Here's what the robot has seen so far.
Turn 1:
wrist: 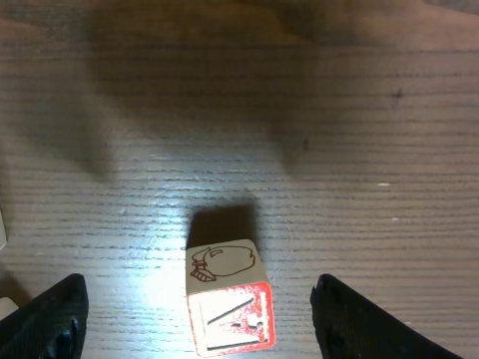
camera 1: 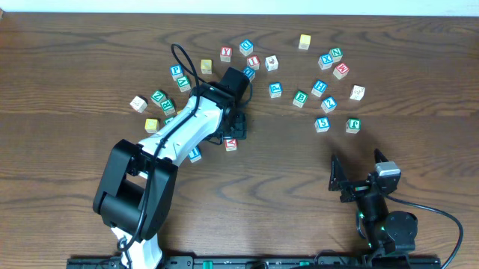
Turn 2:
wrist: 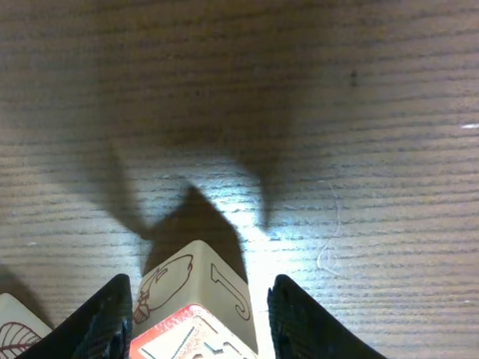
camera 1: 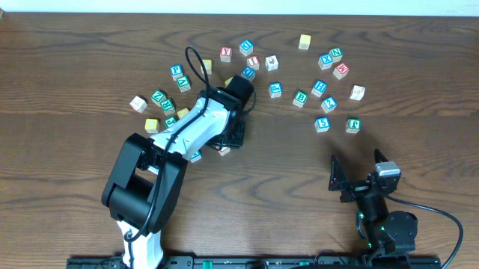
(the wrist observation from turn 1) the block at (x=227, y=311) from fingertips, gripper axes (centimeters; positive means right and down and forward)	(1.1, 1.5, 0.7)
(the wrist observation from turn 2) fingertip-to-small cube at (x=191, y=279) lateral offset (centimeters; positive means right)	-0.1
